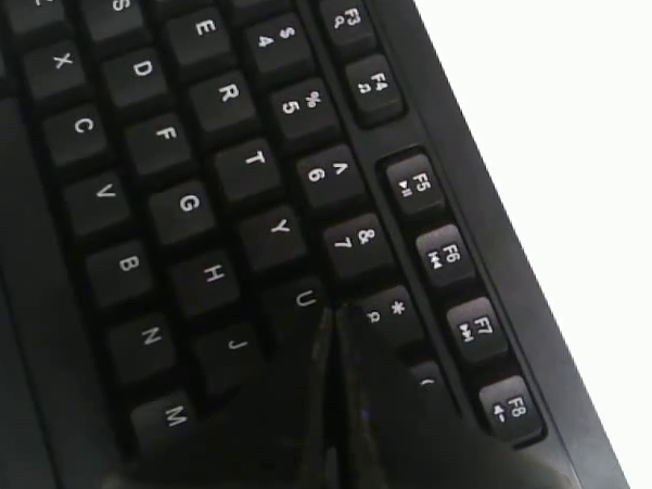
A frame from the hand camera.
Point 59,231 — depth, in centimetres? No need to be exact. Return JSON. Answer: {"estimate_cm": 13}
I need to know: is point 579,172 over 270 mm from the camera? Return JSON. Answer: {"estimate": false}
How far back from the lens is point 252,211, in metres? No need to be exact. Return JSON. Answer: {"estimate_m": 0.13}
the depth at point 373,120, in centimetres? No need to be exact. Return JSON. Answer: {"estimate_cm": 14}
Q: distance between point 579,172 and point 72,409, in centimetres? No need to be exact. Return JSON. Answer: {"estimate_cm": 15}
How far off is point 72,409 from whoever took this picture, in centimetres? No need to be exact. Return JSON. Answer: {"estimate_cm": 13}
